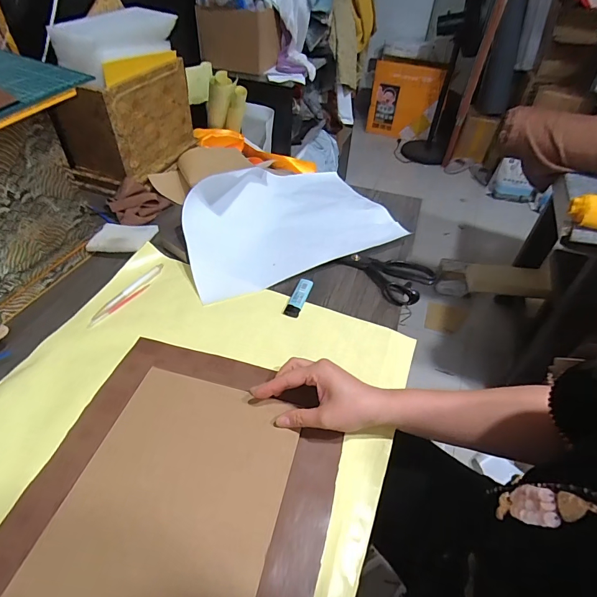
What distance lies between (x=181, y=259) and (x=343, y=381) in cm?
37.0

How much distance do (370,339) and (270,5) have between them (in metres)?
0.987

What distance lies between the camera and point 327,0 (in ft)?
3.654

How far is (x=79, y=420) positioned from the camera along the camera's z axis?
1.452 ft

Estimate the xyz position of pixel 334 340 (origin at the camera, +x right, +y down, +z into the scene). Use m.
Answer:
(0.055, 0.064, 0.569)

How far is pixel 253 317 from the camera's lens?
22.46 inches

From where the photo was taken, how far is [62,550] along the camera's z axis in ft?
1.126

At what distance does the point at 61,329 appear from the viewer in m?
0.527

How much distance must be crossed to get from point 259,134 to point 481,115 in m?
1.755

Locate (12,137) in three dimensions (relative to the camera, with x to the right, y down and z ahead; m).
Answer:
(-0.361, -0.203, 0.475)

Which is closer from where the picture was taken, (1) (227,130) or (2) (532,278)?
(1) (227,130)

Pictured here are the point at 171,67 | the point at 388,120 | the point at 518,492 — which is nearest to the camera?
the point at 518,492

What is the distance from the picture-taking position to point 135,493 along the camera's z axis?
38.2 centimetres

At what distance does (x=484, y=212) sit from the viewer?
2.089 meters

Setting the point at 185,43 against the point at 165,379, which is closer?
the point at 165,379

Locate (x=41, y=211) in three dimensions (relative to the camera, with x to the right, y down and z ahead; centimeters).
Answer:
(-36.9, -12.5, 54.0)

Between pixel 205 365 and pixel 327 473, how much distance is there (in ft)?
0.673

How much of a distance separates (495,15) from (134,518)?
8.511 ft

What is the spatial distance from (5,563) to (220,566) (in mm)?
191

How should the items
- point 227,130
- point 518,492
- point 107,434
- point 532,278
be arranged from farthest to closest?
point 532,278
point 227,130
point 107,434
point 518,492

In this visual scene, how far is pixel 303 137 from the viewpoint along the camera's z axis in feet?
4.465

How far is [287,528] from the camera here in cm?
36.9

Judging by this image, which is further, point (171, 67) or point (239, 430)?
point (171, 67)
